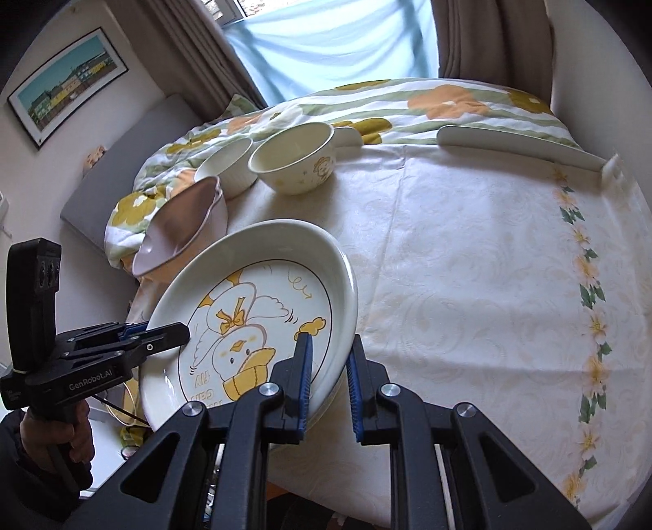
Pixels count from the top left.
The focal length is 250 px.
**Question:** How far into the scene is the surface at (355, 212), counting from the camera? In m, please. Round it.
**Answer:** 0.25 m

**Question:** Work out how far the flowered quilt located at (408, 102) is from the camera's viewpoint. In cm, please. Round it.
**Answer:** 67 cm

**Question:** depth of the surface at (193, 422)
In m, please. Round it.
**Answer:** 0.06 m

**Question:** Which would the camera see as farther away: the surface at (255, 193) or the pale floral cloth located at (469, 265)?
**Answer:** the surface at (255, 193)

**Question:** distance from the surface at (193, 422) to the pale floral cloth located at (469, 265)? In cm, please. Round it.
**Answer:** 21 cm

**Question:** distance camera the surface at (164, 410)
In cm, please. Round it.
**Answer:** 12 cm

